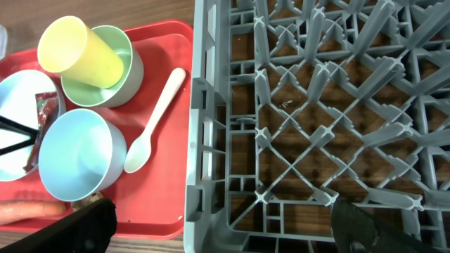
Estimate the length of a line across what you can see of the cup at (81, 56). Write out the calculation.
Actual span ≈ 6.7 cm
Endpoints: (74, 79), (90, 28)
Span in the image = √((90 - 74)² + (79 - 28)²) = 53 px
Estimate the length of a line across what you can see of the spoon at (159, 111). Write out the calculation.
Actual span ≈ 15.7 cm
Endpoints: (129, 172), (181, 69)
Span in the image = √((181 - 129)² + (172 - 69)²) = 115 px
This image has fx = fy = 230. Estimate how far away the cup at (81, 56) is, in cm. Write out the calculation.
Depth = focal length × actual span / span in the image = 230 × 6.7 / 53 = 29.1 cm
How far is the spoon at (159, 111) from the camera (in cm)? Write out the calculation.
Depth = focal length × actual span / span in the image = 230 × 15.7 / 115 = 31.4 cm
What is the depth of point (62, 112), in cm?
35.7
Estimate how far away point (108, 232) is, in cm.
9.0
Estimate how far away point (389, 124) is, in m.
0.23
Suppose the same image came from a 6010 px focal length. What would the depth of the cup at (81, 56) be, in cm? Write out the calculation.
Depth = focal length × actual span / span in the image = 6010 × 6.7 / 53 = 759.8 cm
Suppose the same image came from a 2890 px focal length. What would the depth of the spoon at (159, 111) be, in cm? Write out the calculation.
Depth = focal length × actual span / span in the image = 2890 × 15.7 / 115 = 394.5 cm
